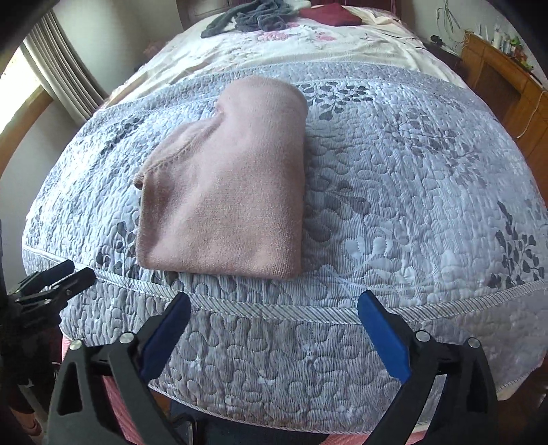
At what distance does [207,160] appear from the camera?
243 millimetres

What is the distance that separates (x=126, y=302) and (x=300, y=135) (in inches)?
13.25

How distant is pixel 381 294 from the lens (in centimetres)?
19.4

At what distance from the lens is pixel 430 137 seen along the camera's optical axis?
0.867ft

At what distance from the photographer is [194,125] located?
310 mm

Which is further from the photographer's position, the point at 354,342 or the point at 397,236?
the point at 397,236

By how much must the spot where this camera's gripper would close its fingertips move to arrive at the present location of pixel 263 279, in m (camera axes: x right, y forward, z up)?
(-0.013, 0.107, -0.016)

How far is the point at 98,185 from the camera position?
359 millimetres

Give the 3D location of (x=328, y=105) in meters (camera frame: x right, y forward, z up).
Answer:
(0.106, 0.345, 0.247)

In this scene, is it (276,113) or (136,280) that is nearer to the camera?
(276,113)

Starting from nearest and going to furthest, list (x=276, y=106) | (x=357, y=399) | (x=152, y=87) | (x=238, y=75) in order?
(x=357, y=399), (x=276, y=106), (x=238, y=75), (x=152, y=87)

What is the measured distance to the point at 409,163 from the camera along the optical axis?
249mm

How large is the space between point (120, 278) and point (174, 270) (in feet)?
0.436

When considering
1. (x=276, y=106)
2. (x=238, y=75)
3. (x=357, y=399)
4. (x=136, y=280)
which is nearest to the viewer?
(x=357, y=399)

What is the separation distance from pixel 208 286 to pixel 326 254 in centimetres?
14.4

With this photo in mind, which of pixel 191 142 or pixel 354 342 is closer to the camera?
pixel 354 342

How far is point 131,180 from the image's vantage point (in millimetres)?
351

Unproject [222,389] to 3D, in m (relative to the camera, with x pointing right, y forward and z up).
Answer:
(-0.060, 0.192, -0.183)

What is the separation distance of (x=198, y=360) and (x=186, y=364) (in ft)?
0.062

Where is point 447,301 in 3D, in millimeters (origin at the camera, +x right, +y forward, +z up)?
(194, 167, -76)

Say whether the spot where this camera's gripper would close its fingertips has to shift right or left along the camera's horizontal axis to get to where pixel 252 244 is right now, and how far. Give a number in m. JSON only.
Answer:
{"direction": "left", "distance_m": 0.022}

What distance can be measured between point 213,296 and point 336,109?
14.76 inches

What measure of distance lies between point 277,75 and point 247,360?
0.630 m

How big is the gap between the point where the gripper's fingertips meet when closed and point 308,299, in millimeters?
99

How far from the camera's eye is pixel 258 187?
0.652ft

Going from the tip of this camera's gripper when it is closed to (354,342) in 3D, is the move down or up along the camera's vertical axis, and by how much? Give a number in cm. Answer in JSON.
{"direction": "down", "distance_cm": 7.7}

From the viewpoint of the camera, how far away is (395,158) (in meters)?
0.256
